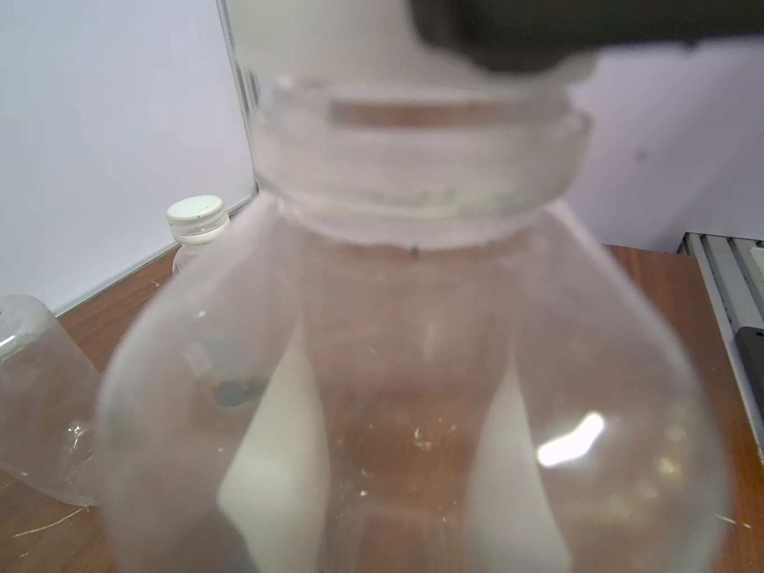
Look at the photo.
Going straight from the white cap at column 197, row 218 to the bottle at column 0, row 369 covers 13 centimetres.
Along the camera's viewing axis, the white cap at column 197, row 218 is 25 centimetres out.
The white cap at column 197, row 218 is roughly 4 centimetres across.
